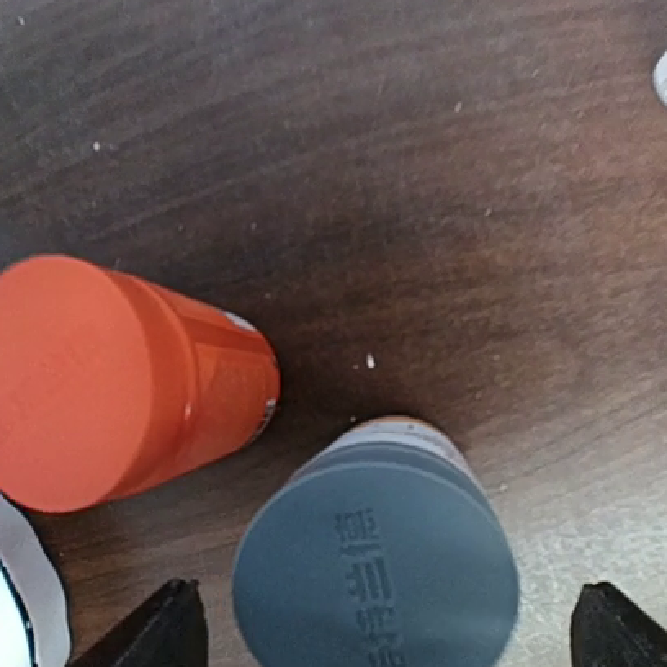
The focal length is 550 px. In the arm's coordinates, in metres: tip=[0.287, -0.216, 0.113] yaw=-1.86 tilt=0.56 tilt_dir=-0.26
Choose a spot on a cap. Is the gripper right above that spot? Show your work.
Cap: pixel (375, 592)
Spot straight below the gripper: (390, 617)
Error right in the picture ≈ -0.003 m
Error up in the picture ≈ 0.007 m
Picture right, in the arm's axes = (cos(yaw), sin(yaw)) = (cos(-1.86), sin(-1.86)) = (-0.285, -0.958)
Picture up, in the arm's axes = (-sin(yaw), cos(yaw)) = (0.958, -0.285)
Move = error right * picture right + error up * picture up = -0.003 * (-0.285, -0.958) + 0.007 * (0.958, -0.285) = (0.008, 0.001) m
New position = tip + move = (0.287, -0.216) + (0.008, 0.001) = (0.295, -0.215) m
Length of the move = sqrt(0.008^2 + 0.001^2) = 0.008 m
Lined up (within 0.02 m)? 0.008 < 0.02, so yes
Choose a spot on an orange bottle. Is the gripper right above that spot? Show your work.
Orange bottle: pixel (105, 384)
Spot straight below the gripper: (390, 617)
Error right in the picture ≈ -0.053 m
Error up in the picture ≈ 0.043 m
Picture right, in the arm's axes = (cos(yaw), sin(yaw)) = (cos(-1.86), sin(-1.86)) = (-0.285, -0.958)
Picture up, in the arm's axes = (-sin(yaw), cos(yaw)) = (0.958, -0.285)
Move = error right * picture right + error up * picture up = -0.053 * (-0.285, -0.958) + 0.043 * (0.958, -0.285) = (0.056, 0.039) m
New position = tip + move = (0.287, -0.216) + (0.056, 0.039) = (0.343, -0.177) m
Length of the move = sqrt(0.056^2 + 0.039^2) = 0.068 m
Lined up (within 0.02 m)? 0.068 >= 0.02, so no
